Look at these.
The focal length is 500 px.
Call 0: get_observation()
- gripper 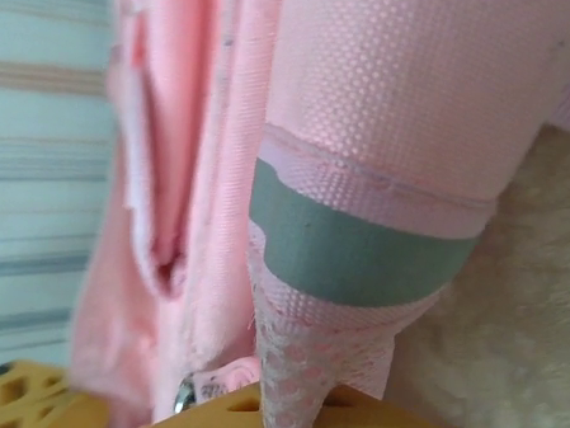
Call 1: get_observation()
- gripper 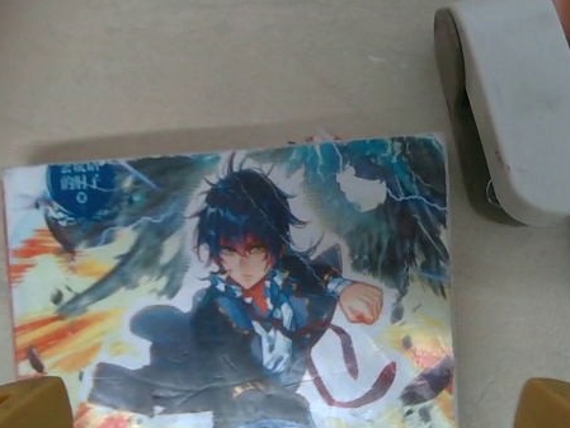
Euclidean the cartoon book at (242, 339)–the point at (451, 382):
64 mm
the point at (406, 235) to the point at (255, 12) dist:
91 mm
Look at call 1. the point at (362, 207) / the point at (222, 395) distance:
74 mm
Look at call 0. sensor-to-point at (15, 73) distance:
575 mm
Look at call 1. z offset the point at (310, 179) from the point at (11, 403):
67 mm
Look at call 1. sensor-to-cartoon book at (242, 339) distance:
154 mm
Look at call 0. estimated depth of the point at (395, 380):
204 mm
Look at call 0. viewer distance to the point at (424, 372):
190 mm
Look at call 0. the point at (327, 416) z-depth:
75 mm
